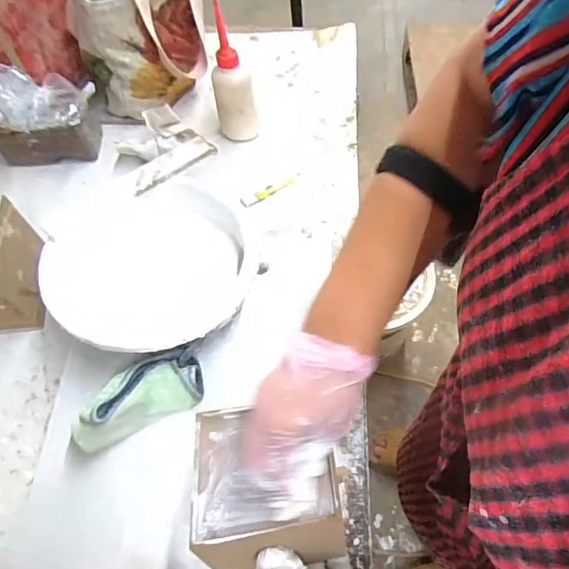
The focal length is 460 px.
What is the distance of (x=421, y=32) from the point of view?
70.58 inches

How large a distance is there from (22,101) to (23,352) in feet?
1.11

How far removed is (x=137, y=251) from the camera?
0.55 meters

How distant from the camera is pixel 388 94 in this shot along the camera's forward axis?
2.07 meters

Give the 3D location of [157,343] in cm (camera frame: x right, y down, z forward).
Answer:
(-11.8, 6.3, 48.1)

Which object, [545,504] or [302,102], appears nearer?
[545,504]

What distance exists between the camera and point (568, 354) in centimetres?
15.1

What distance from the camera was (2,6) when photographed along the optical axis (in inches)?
27.56

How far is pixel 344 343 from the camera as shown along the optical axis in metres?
0.32

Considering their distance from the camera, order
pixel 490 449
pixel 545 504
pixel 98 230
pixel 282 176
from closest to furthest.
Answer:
pixel 545 504 → pixel 490 449 → pixel 98 230 → pixel 282 176

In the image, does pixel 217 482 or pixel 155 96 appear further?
pixel 155 96

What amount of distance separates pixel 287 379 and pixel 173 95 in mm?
641

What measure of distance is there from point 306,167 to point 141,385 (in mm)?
403

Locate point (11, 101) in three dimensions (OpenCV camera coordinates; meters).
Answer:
(-0.331, -0.222, 0.699)

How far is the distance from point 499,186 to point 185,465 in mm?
414

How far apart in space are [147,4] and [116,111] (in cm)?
15.7

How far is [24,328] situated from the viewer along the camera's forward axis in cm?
60.2

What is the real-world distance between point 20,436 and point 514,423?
0.53 metres

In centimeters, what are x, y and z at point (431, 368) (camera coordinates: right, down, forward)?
(42.3, 24.0, 121.4)

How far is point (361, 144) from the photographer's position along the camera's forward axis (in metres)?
1.63

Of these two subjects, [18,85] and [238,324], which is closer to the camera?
[238,324]

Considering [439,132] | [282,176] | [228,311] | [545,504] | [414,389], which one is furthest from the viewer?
[414,389]

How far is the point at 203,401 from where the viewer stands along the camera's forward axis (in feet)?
1.66
